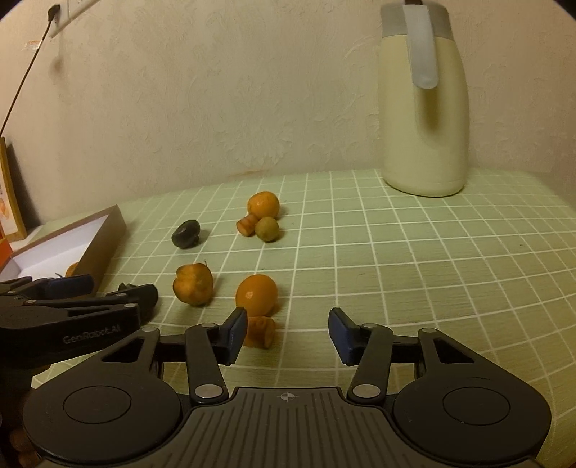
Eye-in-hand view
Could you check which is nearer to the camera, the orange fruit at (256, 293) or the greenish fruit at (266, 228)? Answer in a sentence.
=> That would be the orange fruit.
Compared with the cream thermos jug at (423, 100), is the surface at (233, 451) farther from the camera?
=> no
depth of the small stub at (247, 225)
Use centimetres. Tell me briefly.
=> Around 29.7 centimetres.
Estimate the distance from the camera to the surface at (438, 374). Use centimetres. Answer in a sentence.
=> The depth is 5.8 centimetres.
